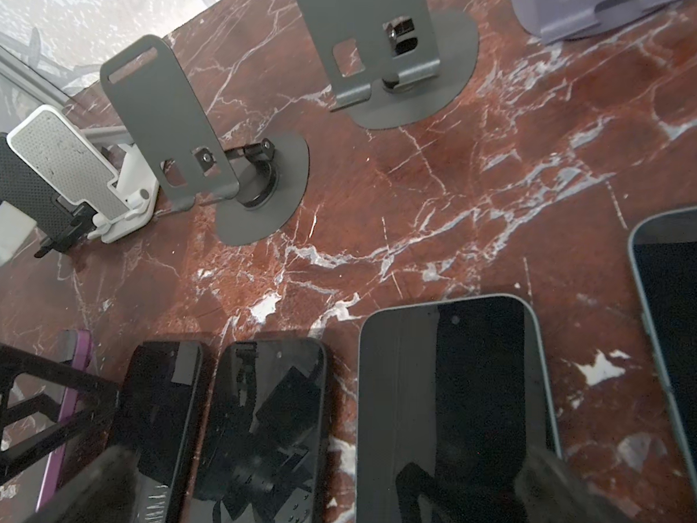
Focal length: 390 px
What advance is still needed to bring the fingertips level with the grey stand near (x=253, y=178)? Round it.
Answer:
Around 8 inches to go.
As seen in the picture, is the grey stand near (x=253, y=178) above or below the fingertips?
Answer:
The grey stand near (x=253, y=178) appears above the fingertips in the picture.
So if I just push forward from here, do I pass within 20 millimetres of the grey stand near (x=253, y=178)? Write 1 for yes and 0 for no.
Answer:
0
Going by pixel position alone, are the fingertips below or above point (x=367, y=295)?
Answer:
In the shot, the fingertips are below point (x=367, y=295).
